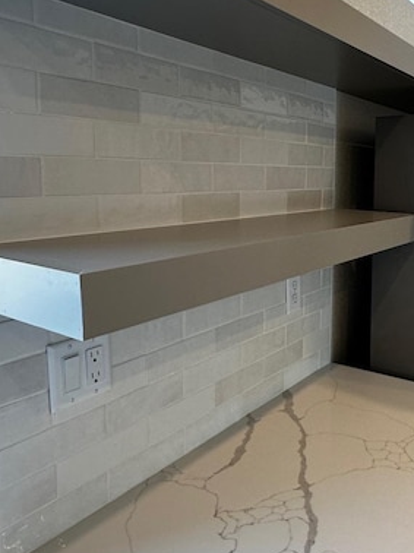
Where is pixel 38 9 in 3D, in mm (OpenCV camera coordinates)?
(-265, -440, 883)

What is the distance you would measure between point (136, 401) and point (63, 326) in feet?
1.67

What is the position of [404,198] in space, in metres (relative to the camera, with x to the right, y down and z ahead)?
(0.63, -0.25, 1.54)

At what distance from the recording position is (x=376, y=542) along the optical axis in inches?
37.0

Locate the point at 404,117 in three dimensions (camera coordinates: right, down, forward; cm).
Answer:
(62, -50, 152)

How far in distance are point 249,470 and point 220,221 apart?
1.86ft

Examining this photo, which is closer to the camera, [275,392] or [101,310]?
[101,310]

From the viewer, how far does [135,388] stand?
1.13 m

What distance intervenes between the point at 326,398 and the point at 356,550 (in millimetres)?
640

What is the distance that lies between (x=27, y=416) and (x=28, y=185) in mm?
385

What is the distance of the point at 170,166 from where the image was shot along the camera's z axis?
1126 mm

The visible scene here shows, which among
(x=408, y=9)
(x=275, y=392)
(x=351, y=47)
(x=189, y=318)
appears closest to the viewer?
(x=351, y=47)

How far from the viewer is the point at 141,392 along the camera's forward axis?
3.76ft

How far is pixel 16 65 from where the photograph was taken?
87cm

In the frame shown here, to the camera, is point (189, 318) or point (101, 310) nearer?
point (101, 310)

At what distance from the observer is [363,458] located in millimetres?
1205

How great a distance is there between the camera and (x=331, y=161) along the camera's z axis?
1657 millimetres

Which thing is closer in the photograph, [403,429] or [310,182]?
[403,429]

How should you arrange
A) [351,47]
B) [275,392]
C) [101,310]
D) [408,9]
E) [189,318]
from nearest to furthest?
[101,310], [351,47], [189,318], [275,392], [408,9]

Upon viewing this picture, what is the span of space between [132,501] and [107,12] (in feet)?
3.08

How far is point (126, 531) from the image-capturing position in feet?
3.41

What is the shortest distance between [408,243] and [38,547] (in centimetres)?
118

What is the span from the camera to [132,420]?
44.9 inches
